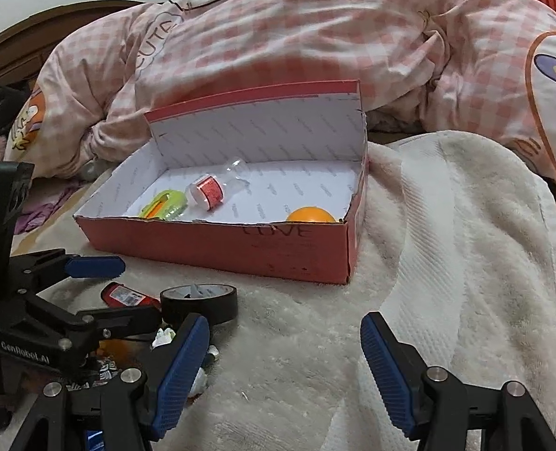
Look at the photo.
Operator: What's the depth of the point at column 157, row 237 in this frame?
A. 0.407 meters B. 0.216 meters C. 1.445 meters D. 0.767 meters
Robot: B.
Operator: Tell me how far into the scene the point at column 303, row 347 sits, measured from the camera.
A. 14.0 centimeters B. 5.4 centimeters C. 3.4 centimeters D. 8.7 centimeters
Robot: A.
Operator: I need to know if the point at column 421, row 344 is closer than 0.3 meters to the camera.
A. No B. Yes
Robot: B.
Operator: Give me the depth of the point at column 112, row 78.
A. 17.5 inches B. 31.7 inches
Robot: A.
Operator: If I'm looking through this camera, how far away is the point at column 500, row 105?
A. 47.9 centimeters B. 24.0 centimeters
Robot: B.
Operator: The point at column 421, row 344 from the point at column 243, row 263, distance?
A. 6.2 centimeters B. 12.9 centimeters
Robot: B.
